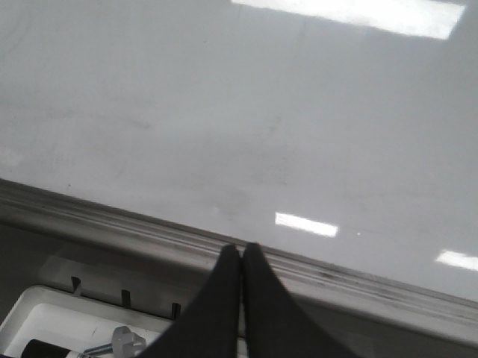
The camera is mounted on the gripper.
Input: side-to-side offset of the ledge at x=112, y=224 from fingertips
Answer in cm.
Output: 6.3 cm left
Input: Is the white tray at x=45, y=321 located on the left relative to the gripper in this image? True or false?
Output: true
Input: How far must the end effector move forward until its tips are level with the white tray at x=45, y=321, in cm?
Output: approx. 13.4 cm
Input: Vertically, in the gripper's view, how far is the white tray at x=45, y=321 from the jaws' center line, in cm?
Output: 14.1 cm down
